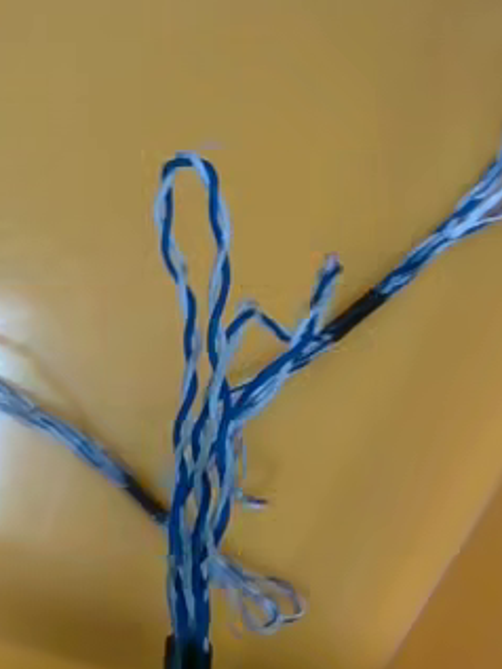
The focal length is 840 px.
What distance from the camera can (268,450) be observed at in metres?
0.26

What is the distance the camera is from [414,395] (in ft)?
0.84

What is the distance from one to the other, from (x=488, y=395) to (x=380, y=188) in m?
0.07

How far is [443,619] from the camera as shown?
0.28 m

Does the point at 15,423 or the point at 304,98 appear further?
the point at 15,423

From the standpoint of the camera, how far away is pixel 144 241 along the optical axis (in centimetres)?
23.3

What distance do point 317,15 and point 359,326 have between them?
0.274 feet

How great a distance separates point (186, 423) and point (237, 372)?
0.02 meters

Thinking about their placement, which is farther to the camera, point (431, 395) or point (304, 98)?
point (431, 395)

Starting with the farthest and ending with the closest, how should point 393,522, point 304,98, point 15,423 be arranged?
point 393,522, point 15,423, point 304,98

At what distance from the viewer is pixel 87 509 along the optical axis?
263mm

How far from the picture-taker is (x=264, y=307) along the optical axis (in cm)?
24.2

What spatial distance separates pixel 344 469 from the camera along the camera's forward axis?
0.866ft

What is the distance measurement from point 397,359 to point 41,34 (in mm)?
132

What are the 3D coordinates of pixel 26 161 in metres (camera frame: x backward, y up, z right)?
(-0.223, 0.046, -0.060)

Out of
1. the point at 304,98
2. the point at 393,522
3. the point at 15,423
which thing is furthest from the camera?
the point at 393,522

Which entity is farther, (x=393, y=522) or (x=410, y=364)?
(x=393, y=522)

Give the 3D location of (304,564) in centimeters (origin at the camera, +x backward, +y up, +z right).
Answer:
(-27.7, -7.8, 1.8)

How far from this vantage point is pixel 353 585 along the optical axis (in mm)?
282

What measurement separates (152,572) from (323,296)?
11.1 cm

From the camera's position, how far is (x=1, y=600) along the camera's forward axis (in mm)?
275

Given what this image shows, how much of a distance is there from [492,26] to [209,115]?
2.88 inches

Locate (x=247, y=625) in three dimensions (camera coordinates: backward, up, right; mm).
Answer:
(-286, -103, -1)
